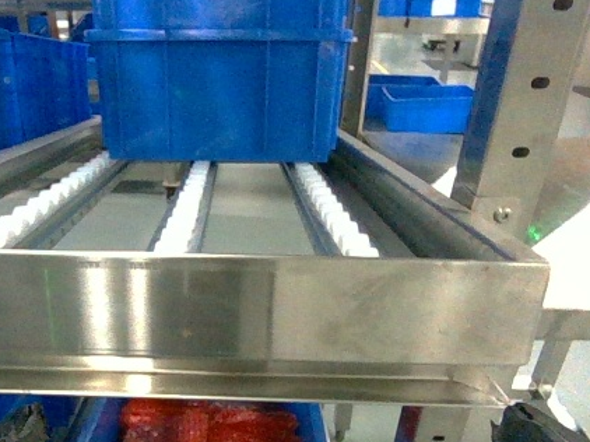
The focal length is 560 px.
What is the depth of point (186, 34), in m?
0.716
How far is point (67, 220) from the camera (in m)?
0.602
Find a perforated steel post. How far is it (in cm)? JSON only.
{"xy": [513, 87], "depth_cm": 39.2}
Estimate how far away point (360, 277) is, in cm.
32.2
